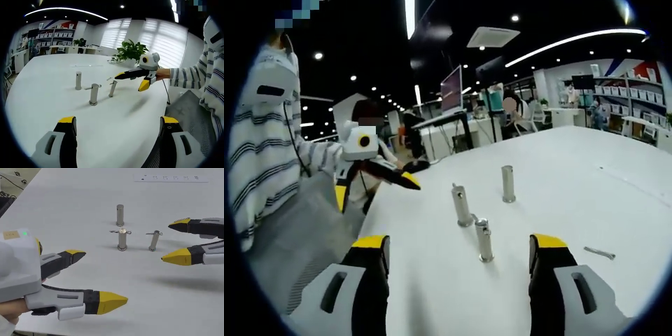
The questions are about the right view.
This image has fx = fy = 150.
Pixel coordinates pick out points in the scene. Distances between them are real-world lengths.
Input: For the log: distance between pixel (388, 101) and pixel (330, 176)?
Output: ~566.5cm
Input: Estimate how far from the lens pixel (549, 121) is.
Output: ~280.1cm
Input: Tell me which of pixel (330, 176) and pixel (520, 257) sits nearer to the lens.
Output: pixel (520, 257)
Input: Does pixel (408, 219) lie beyond 20cm of the camera?
Output: yes
